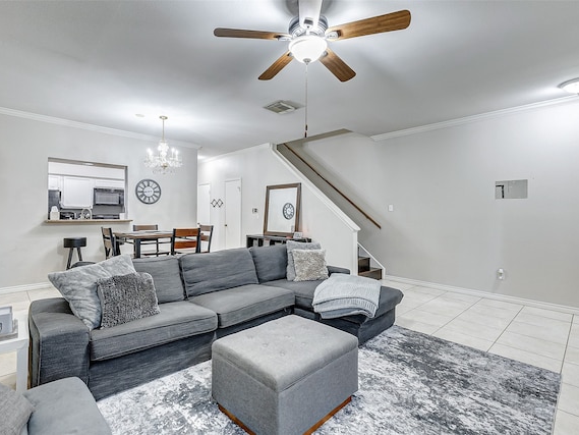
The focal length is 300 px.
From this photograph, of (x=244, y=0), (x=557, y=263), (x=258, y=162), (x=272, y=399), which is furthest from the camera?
(x=258, y=162)

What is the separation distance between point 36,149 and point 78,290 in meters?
3.78

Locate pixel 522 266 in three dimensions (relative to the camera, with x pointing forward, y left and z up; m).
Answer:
(4.28, -3.16, -0.66)

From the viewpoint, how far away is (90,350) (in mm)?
1825

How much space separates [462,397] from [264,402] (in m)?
1.41

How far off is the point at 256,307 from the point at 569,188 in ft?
13.6

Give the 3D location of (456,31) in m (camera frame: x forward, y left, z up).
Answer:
(2.46, -1.31, 1.47)

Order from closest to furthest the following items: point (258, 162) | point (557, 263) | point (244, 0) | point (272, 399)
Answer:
point (272, 399) → point (244, 0) → point (557, 263) → point (258, 162)

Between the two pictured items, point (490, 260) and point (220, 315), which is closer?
point (220, 315)

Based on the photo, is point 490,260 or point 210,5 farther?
point 490,260

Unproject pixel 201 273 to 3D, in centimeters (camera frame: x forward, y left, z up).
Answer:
(291, 86, -54)

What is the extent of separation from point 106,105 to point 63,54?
1379 millimetres

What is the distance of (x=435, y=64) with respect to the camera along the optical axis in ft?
9.85

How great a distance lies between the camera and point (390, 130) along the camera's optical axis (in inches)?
212

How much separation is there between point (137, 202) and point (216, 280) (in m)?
3.52

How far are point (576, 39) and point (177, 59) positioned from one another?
343cm

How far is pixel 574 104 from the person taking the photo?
391 centimetres

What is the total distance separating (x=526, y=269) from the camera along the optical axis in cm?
425

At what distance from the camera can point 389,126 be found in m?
5.13

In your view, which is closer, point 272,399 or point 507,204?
point 272,399

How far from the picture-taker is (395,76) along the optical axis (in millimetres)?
3263

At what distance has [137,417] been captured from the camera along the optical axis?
5.77 ft

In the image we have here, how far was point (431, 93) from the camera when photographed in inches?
146
